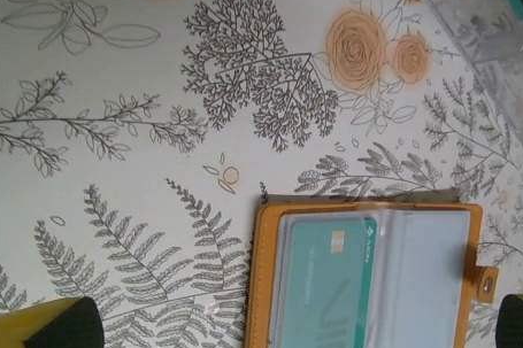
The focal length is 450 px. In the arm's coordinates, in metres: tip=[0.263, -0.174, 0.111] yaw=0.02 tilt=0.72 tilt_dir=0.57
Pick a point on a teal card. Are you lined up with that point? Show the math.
Teal card: at (321, 345)
Where the gripper would land, going straight down: (145, 225)
Gap right in the picture ~ 0.080 m
Gap up in the picture ~ -0.072 m
Picture right, in the arm's axes = (cos(yaw), sin(yaw)) = (cos(0.02), sin(0.02)) = (1.000, 0.020)
Picture up, in the arm's axes = (-sin(yaw), cos(yaw)) = (-0.020, 1.000)
Move = gap right * picture right + gap up * picture up = 0.080 * (1.000, 0.020) + (-0.072) * (-0.020, 1.000) = (0.081, -0.070) m
New position = tip + move = (0.263, -0.174) + (0.081, -0.070) = (0.344, -0.244) m
Distance to move = sqrt(0.081**2 + (-0.070)**2) = 0.107 m
Lined up (within 0.02 m)? 0.107 >= 0.02, so no
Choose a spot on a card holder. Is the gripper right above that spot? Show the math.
Card holder: at (363, 290)
Where the gripper would land, going straight down: (145, 225)
Gap right in the picture ~ 0.107 m
Gap up in the picture ~ -0.050 m
Picture right, in the arm's axes = (cos(yaw), sin(yaw)) = (cos(0.02), sin(0.02)) = (1.000, 0.020)
Picture up, in the arm's axes = (-sin(yaw), cos(yaw)) = (-0.020, 1.000)
Move = gap right * picture right + gap up * picture up = 0.107 * (1.000, 0.020) + (-0.050) * (-0.020, 1.000) = (0.108, -0.048) m
New position = tip + move = (0.263, -0.174) + (0.108, -0.048) = (0.371, -0.222) m
Distance to move = sqrt(0.108**2 + (-0.048)**2) = 0.118 m
Lined up (within 0.02 m)? 0.118 >= 0.02, so no
